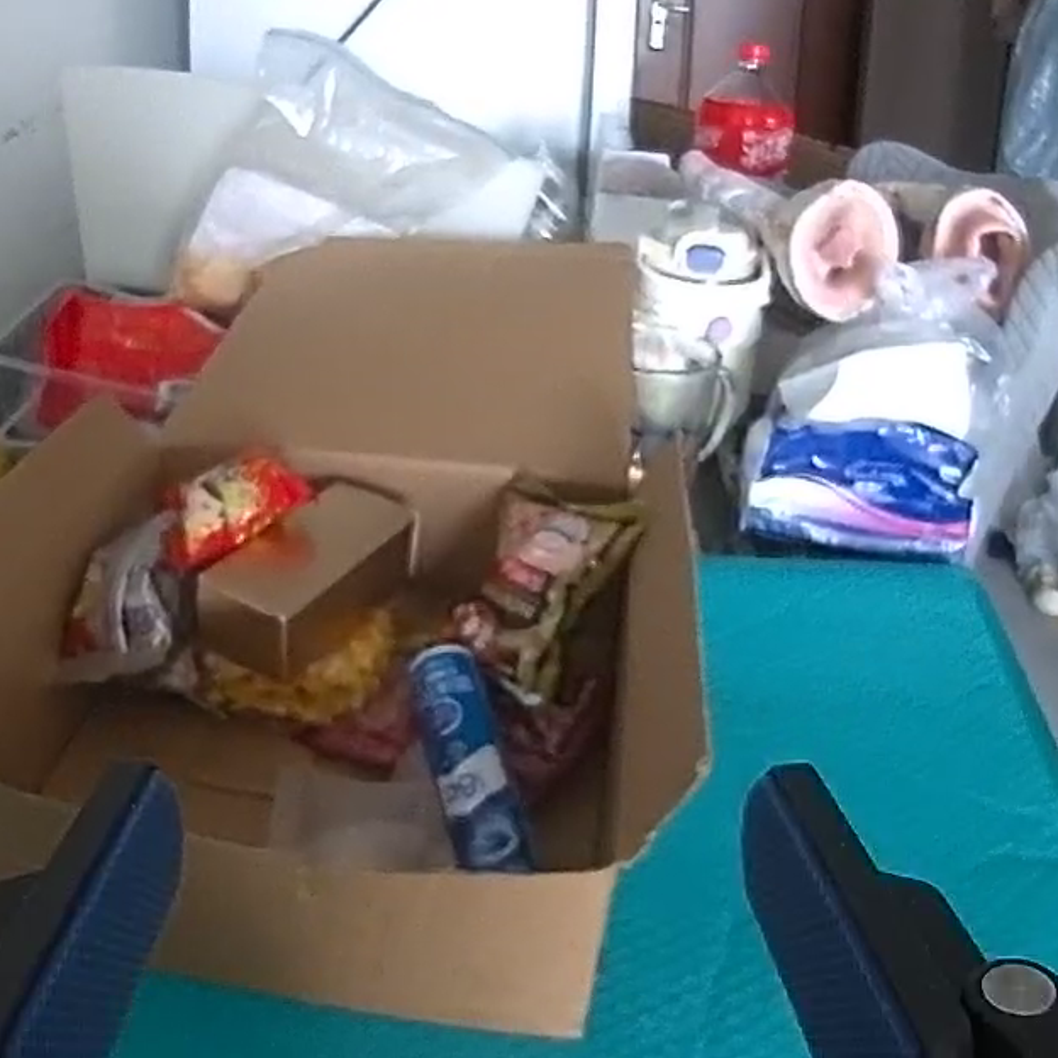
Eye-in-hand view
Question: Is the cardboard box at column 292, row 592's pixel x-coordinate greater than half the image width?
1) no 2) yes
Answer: 1)

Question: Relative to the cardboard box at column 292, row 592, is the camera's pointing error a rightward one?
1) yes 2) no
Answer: 1)

